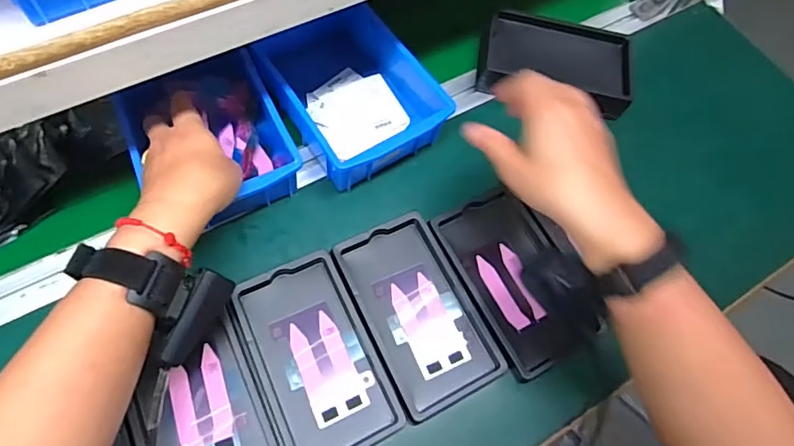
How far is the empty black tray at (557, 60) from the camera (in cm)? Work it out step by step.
Edges: (479, 49), (631, 82)
Actual span ~ 17.4 cm
Apparent span = sqrt((631 - 479)**2 + (82 - 49)**2) = 156 px
Focal length ~ 530 px
Distance from the camera = focal length * actual span / apparent span = 530 * 17.4 / 156 = 59.1 cm
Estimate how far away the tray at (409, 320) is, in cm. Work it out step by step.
Edges: (376, 230), (460, 398)
Actual span ~ 16.5 cm
Apparent span = sqrt((460 - 376)**2 + (398 - 230)**2) = 188 px
Distance from the camera = focal length * actual span / apparent span = 530 * 16.5 / 188 = 46.5 cm
